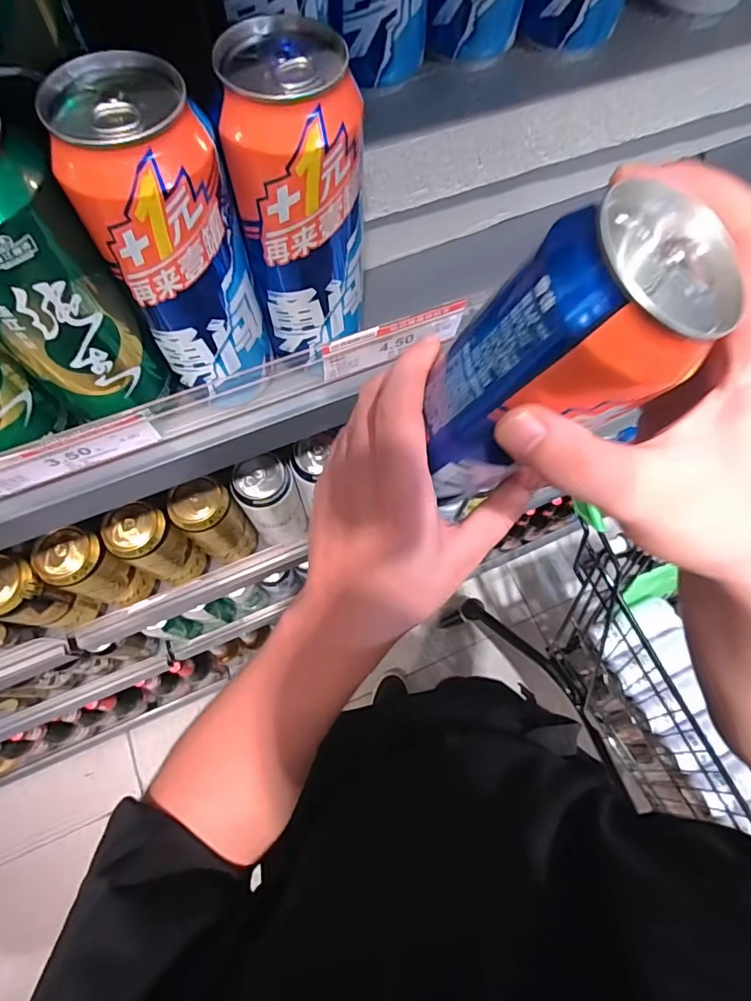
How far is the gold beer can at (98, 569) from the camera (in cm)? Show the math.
Opposite edges: (33, 544), (156, 590)
Physical span: about 14.6 cm
Span in the image = sqrt((156 - 33)^2 + (590 - 544)^2) = 131 px
Focal length: about 490 px
Depth = focal length * physical span / span in the image = 490 * 14.6 / 131 = 54.6 cm
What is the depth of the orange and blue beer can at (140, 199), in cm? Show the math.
Opposite edges: (86, 54), (244, 371)
Physical span: about 18.1 cm
Span in the image = sqrt((244 - 86)^2 + (371 - 54)^2) = 354 px
Depth = focal length * physical span / span in the image = 490 * 18.1 / 354 = 25.1 cm
